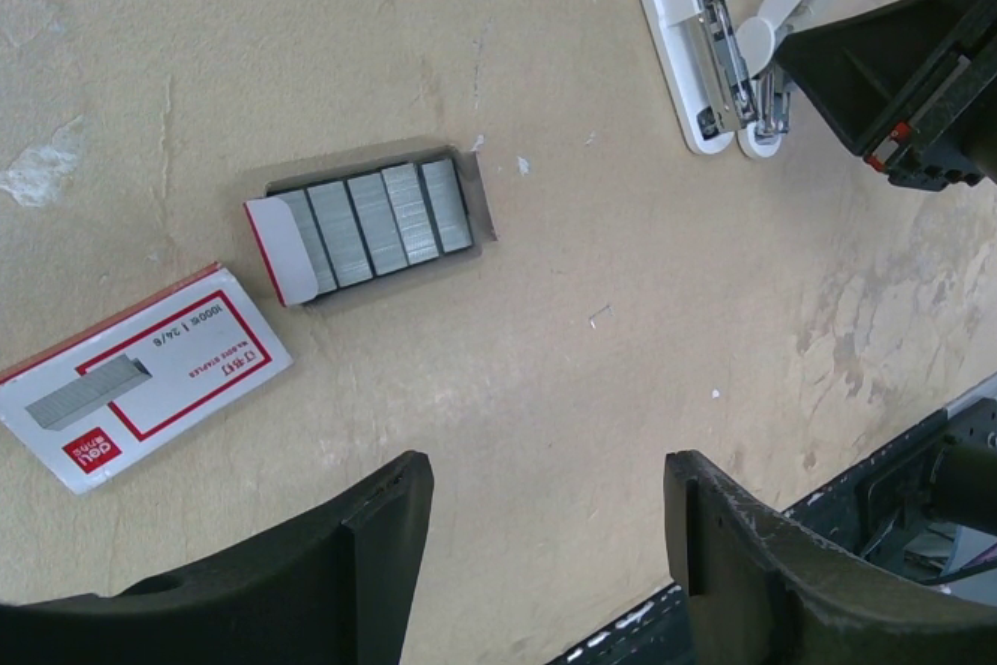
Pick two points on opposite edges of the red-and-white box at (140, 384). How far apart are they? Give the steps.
Physical span ≈ 3.8 cm
Edges: (102, 322), (173, 438)
Span in pixels = √((173 - 102)² + (438 - 322)²) = 136 px
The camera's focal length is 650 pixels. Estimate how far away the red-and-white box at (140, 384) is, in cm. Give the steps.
Distance = focal length × physical span / span in pixels = 650 × 3.8 / 136 = 18.2 cm
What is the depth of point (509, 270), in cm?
27.0
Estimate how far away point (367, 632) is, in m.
0.102
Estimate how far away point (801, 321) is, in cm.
39.3
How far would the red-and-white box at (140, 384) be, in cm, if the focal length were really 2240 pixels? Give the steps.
Distance = focal length × physical span / span in pixels = 2240 × 3.8 / 136 = 62.6 cm
